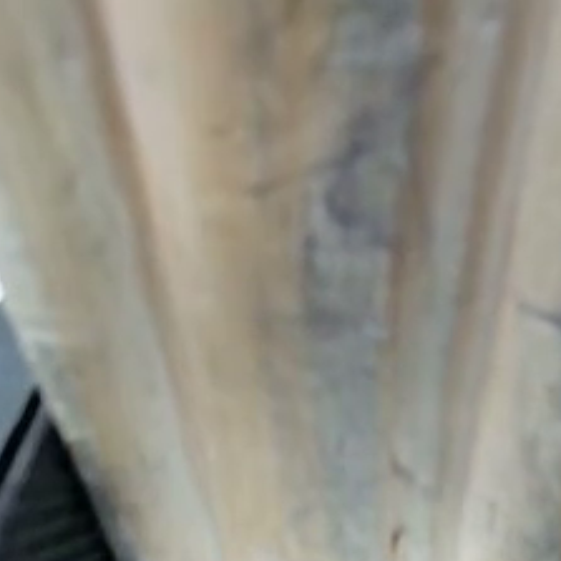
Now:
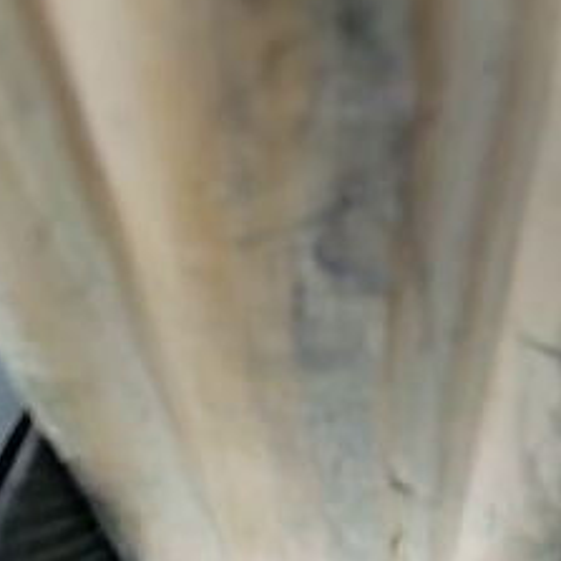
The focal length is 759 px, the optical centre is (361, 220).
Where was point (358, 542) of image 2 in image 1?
moved
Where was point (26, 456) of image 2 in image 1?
on the gripper
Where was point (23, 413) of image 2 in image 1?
on the gripper
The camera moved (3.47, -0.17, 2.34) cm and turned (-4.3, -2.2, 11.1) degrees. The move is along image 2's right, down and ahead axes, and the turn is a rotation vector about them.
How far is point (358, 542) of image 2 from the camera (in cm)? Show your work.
Same point in image 1: it moved, so can't triangulate
Estimated depth ≈ 6.5 cm
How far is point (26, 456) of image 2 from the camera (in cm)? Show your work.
Same point in image 1: it moves with the camera, so can't triangulate
Estimated depth ≈ 6.0 cm
